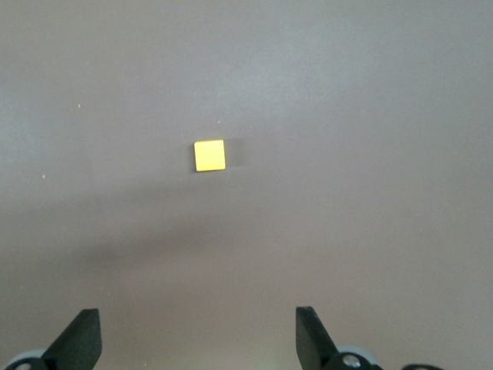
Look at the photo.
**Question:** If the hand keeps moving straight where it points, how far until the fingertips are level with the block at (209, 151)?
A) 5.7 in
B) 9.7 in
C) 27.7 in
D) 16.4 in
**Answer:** D)

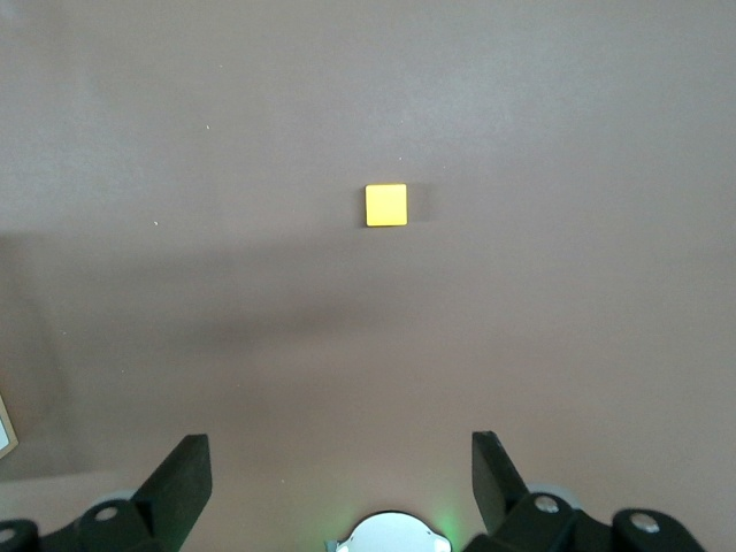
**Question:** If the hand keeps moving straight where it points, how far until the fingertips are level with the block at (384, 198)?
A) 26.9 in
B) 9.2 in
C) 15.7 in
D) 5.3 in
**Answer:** C)

